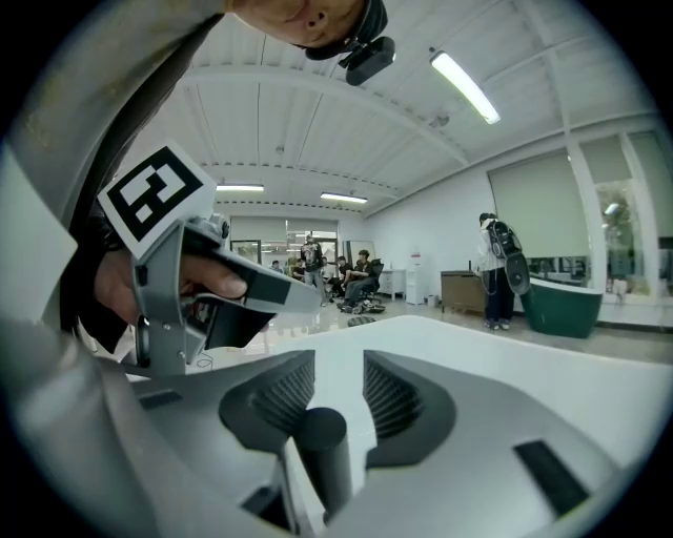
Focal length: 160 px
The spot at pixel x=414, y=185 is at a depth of 336.4 cm.
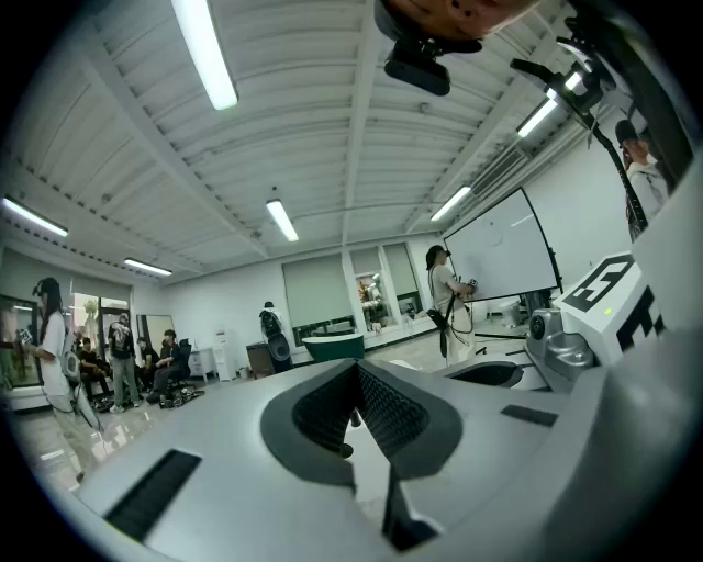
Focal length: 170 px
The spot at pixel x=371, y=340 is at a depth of 392.5 cm.
